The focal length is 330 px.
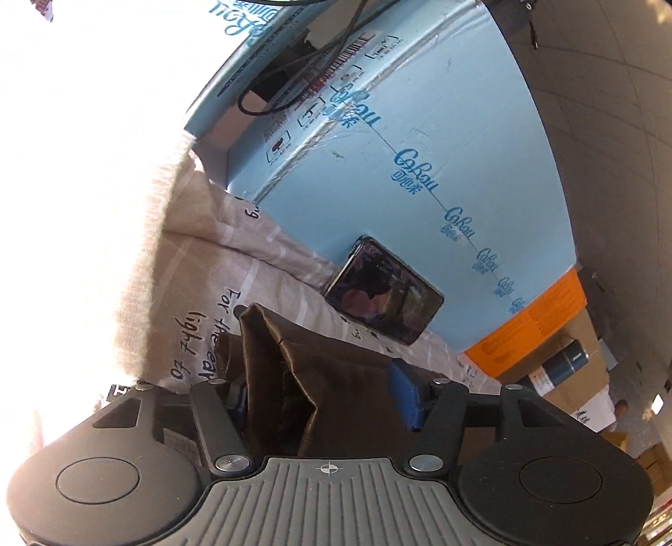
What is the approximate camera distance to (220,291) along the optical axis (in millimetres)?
184

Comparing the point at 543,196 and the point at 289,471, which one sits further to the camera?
the point at 543,196

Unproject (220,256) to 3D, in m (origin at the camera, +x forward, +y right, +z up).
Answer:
(0.200, -0.073, 0.011)

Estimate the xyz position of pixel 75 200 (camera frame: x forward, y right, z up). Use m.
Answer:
(0.097, -0.101, 0.029)

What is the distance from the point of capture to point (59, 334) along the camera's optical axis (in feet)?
0.27

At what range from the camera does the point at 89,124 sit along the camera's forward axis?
10.9 centimetres

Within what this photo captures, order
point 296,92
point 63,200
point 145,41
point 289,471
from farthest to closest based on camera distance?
point 296,92 → point 145,41 → point 63,200 → point 289,471

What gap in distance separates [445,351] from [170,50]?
463mm

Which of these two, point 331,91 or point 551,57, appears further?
point 551,57

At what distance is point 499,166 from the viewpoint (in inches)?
11.30

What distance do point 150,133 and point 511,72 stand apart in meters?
0.28

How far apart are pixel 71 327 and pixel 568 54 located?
3.22 metres

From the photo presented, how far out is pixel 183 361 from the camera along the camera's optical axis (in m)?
0.13

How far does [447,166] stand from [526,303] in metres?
0.36

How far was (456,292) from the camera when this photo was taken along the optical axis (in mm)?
409

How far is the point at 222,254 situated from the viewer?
202 mm

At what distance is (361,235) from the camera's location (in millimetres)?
301

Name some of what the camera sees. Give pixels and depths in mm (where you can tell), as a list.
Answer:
- printed bed sheet [241,265]: 209 mm
- brown garment [330,380]
